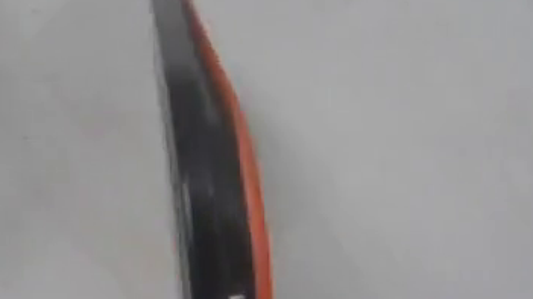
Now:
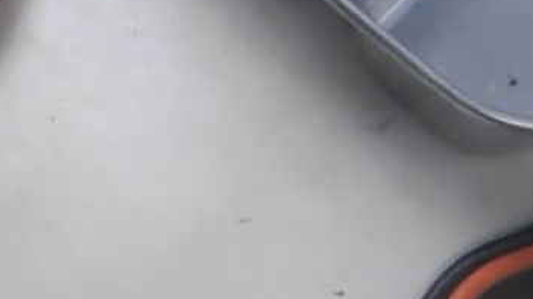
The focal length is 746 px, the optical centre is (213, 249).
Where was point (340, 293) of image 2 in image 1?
out of view
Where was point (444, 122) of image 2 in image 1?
out of view
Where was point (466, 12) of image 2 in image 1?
out of view
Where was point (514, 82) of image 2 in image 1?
out of view
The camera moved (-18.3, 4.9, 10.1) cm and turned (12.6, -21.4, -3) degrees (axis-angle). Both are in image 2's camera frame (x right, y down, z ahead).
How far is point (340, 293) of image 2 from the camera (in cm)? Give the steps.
Same point in image 1: out of view, so can't triangulate
Depth ≈ 24.3 cm
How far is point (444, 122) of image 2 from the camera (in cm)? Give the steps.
Same point in image 1: out of view, so can't triangulate
Depth ≈ 23.1 cm
